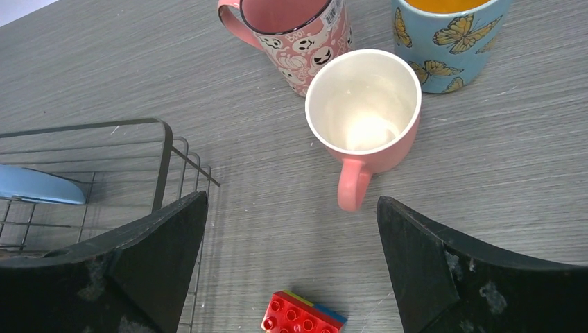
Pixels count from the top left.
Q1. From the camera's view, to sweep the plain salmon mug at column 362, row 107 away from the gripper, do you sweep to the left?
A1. no

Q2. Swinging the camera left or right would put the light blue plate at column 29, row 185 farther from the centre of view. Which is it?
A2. right

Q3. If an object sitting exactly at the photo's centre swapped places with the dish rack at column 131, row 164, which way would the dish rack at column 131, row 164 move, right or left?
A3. right

